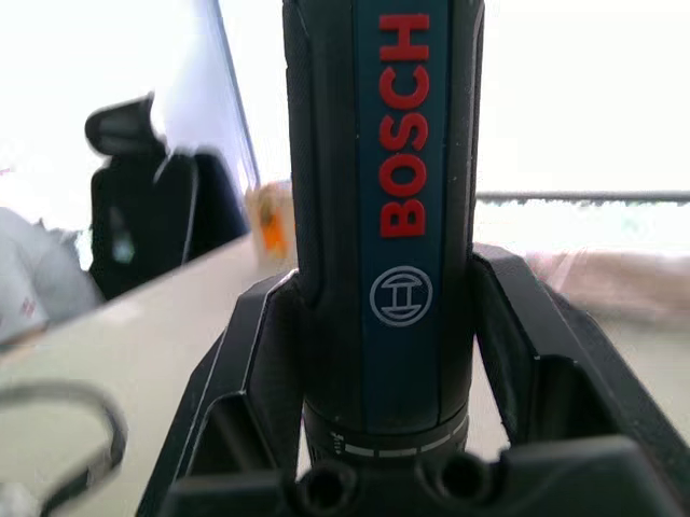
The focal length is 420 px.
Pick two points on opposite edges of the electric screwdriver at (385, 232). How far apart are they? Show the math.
Real size ≈ 3.1 cm
Opposite edges: (297, 232), (470, 232)
Apparent size = 470 - 297 = 173 px
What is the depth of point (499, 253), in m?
0.08
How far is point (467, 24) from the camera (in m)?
0.06
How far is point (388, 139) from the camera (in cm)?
6.6
